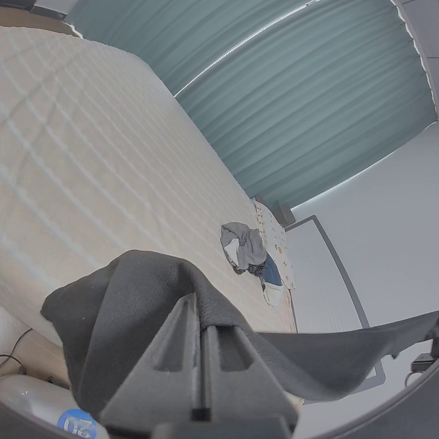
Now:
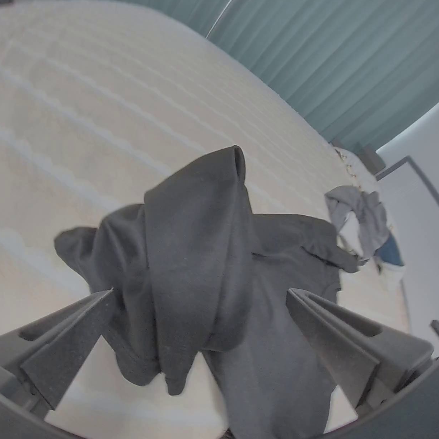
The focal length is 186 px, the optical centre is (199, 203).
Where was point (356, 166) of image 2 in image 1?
[266, 217]
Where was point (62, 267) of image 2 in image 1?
[86, 208]
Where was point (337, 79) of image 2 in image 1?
[267, 150]
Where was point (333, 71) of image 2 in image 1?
[265, 143]
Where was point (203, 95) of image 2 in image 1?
[155, 150]
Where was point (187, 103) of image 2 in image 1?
[145, 154]
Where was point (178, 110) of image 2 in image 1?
[139, 157]
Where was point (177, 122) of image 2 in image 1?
[137, 164]
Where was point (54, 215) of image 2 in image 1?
[84, 189]
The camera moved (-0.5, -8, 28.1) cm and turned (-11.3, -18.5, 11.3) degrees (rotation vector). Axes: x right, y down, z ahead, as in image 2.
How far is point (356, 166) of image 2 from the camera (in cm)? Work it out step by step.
Same point in image 1: (266, 217)
Lens distortion: too large to triangulate
Estimated depth ≈ 93.6 cm
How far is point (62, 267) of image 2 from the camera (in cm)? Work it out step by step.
Same point in image 1: (86, 208)
Lens distortion: too large to triangulate
Estimated depth ≈ 12.1 cm
